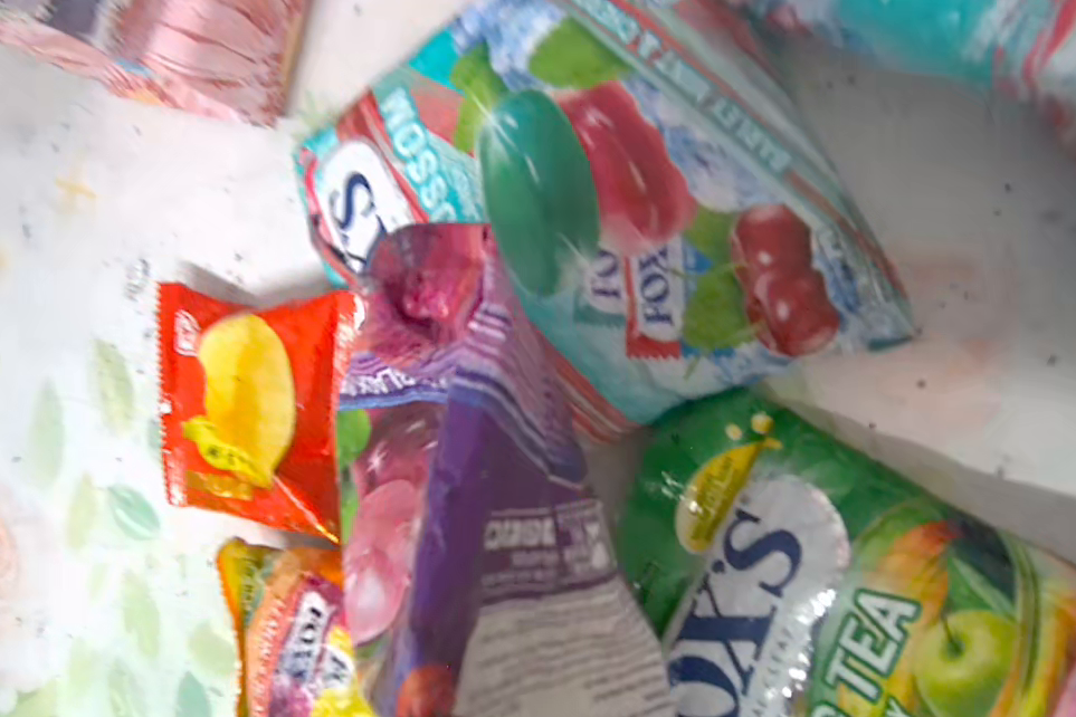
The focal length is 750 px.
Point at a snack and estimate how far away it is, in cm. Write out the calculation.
Location: (592, 120)
Endpoints: (469, 10), (682, 401)
Size in pixels = √((682 − 469)² + (401 − 10)²) = 445 px
Real size ≈ 11.5 cm
Distance from the camera = focal length × real size / size in pixels = 750 × 11.5 / 445 = 19.4 cm
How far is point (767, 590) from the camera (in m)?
0.17
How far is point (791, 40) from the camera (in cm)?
19.9
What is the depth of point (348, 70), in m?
0.27
